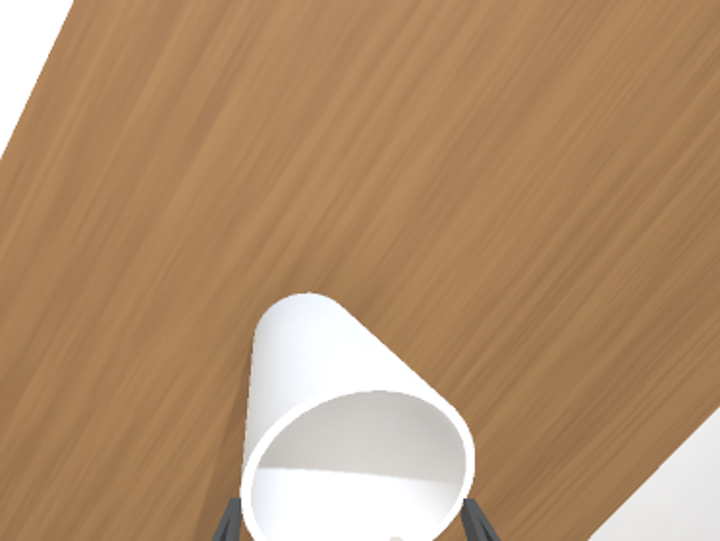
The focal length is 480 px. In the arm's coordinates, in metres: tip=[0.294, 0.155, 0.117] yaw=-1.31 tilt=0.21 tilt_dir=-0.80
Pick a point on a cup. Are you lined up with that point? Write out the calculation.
Cup: pixel (348, 449)
Spot straight below the gripper: (291, 332)
Error right in the picture ≈ 0.017 m
Error up in the picture ≈ -0.033 m
Picture right, in the arm's axes = (cos(yaw), sin(yaw)) = (cos(-1.31), sin(-1.31)) = (0.258, -0.966)
Picture up, in the arm's axes = (-sin(yaw), cos(yaw)) = (0.966, 0.258)
Move = error right × picture right + error up × picture up = 0.017 × (0.258, -0.966) + (-0.033) × (0.966, 0.258) = (-0.027, -0.025) m
Goal = tip + move = (0.294, 0.155) + (-0.027, -0.025) = (0.267, 0.130) m
Length of the move = √((-0.027)² + (-0.025)²) = 0.037 m
Lined up (within 0.02 m)? 0.037 ≥ 0.02, so no
